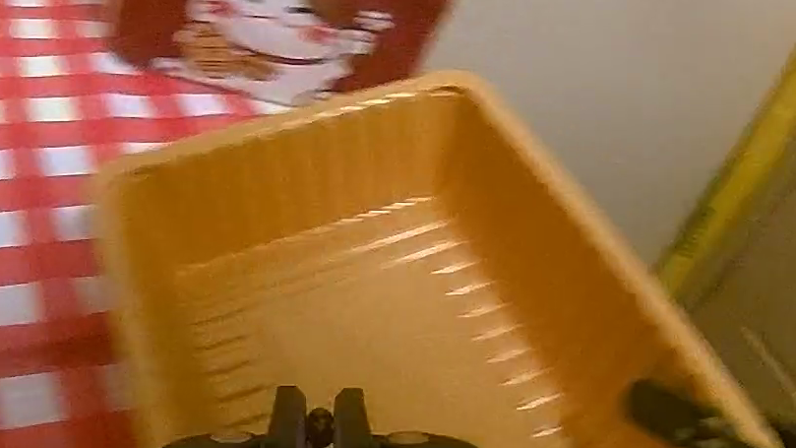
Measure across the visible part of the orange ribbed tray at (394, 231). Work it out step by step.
Physical span ≈ 24.0 cm
Edges: (98, 248), (657, 282)
Apparent span = √((657 - 98)² + (282 - 248)²) = 560 px
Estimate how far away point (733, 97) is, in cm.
131.6
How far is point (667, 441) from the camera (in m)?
0.251
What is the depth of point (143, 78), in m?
0.514
